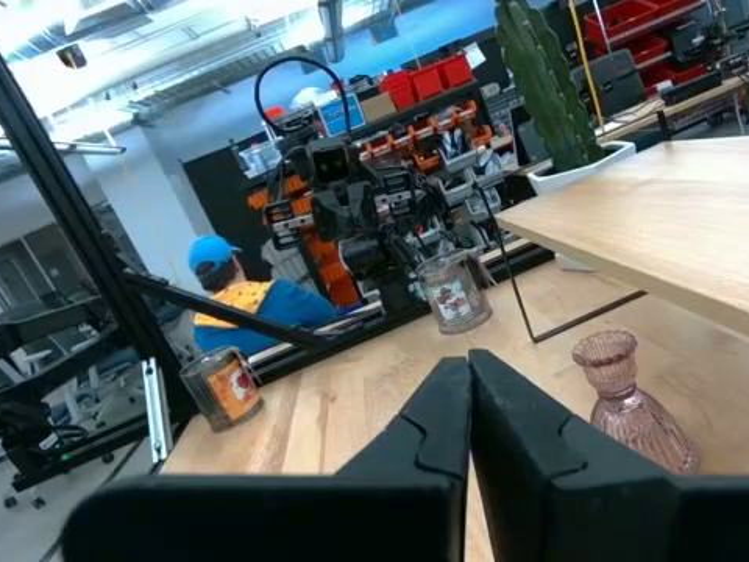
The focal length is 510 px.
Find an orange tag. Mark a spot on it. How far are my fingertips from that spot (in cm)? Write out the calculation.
Where the fingertips would meet: pixel (466, 371), depth ≈ 10.9 cm
Orange tag: pixel (231, 383), depth ≈ 65.9 cm
Forward = object depth - fingertip depth = 65.9 - 10.9 = 55.0 cm
Right of the fingertips ≈ -25.1 cm
Down from the fingertips ≈ 11.0 cm
Distance = √(forward² + right² + down²) = √(55.0² + (-25.1)² + 11.0²) = 61.4 cm
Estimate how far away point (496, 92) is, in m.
3.66
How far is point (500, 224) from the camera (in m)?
0.50
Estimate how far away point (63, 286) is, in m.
4.14
